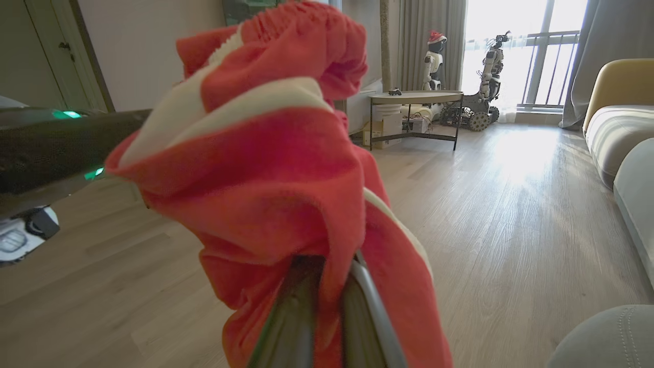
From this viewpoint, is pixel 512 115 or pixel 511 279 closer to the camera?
pixel 511 279

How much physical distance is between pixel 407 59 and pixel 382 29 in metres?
0.87

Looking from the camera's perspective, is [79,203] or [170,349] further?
[79,203]

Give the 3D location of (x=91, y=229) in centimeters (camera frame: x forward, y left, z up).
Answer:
(136.8, 128.6, -25.5)

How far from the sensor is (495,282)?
799mm

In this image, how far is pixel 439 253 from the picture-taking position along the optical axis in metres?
0.95

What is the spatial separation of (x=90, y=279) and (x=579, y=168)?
266.8 cm

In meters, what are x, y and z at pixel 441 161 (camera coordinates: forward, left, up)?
(1.896, -0.861, 0.157)

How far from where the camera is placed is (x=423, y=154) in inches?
82.59

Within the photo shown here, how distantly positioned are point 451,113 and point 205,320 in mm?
3195

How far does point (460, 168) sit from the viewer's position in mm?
1746

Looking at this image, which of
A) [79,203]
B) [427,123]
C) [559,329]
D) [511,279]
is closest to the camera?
[559,329]

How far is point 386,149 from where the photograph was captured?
2296mm

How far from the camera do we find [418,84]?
3269 mm

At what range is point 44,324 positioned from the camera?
78.4 centimetres

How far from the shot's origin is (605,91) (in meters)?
1.87

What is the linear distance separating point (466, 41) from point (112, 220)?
382.2cm

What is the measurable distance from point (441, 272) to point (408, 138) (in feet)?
6.38

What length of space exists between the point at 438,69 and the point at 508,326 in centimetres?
306.0

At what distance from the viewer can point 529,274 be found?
0.82 metres

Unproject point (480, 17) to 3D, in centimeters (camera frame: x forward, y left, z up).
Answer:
(290.6, -179.6, 192.5)

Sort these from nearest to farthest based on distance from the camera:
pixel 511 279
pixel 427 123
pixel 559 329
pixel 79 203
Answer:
pixel 559 329 < pixel 511 279 < pixel 79 203 < pixel 427 123

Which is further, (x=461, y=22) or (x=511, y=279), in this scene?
(x=461, y=22)
